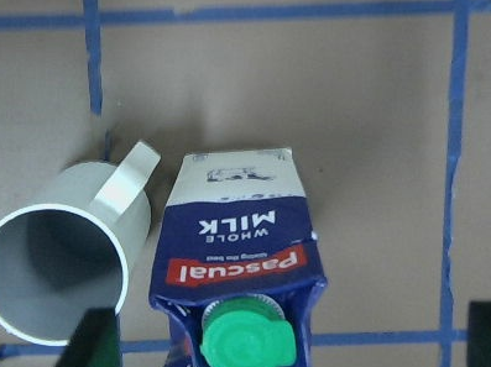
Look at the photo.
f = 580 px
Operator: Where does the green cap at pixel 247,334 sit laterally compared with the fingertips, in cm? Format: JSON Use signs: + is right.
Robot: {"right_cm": -1.1}
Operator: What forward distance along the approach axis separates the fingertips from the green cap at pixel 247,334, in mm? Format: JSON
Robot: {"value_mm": 48}
